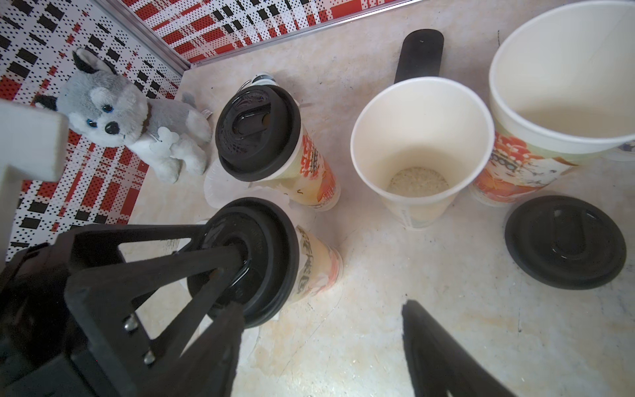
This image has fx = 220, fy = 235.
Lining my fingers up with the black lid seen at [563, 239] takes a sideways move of 24.5 cm to the right.
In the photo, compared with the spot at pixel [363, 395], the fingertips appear higher.
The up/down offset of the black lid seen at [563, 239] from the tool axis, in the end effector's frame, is 5.0 cm down.
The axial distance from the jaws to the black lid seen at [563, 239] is 12.2 cm.
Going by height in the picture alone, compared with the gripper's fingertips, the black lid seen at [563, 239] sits higher.
